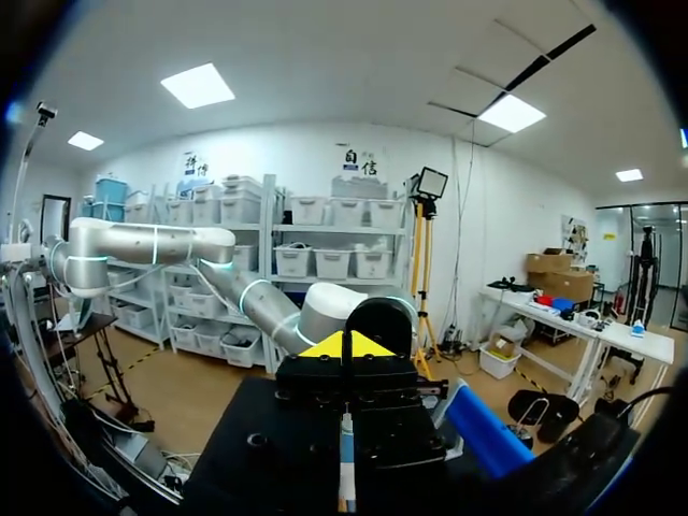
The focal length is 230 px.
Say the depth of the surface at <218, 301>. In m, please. About 1.786 m
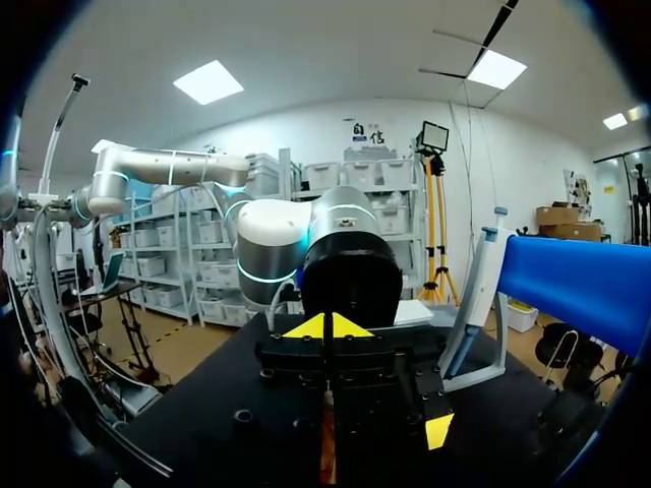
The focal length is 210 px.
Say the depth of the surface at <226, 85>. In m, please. About 1.634 m
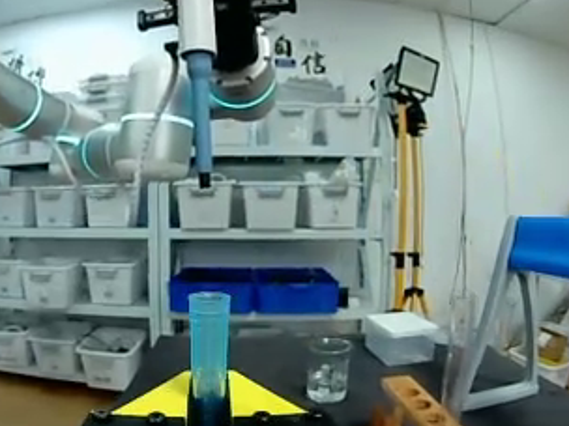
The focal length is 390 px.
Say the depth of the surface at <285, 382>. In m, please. About 0.597 m
